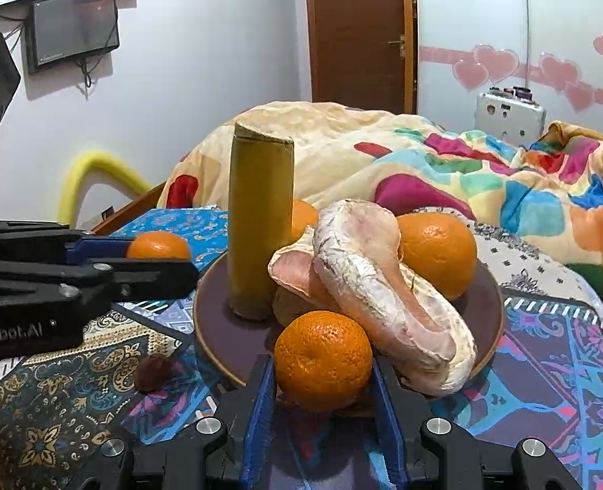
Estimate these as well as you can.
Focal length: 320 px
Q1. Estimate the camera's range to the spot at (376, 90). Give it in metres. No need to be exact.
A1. Approximately 2.41 m

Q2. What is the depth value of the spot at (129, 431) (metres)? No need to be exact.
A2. Approximately 0.13 m

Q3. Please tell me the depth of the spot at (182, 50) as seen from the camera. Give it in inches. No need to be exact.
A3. Approximately 56 in

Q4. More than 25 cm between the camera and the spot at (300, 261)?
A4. No

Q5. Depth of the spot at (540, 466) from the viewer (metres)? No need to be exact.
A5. Approximately 0.05 m

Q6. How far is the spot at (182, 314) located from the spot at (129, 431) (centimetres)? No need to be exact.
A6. Approximately 10 cm

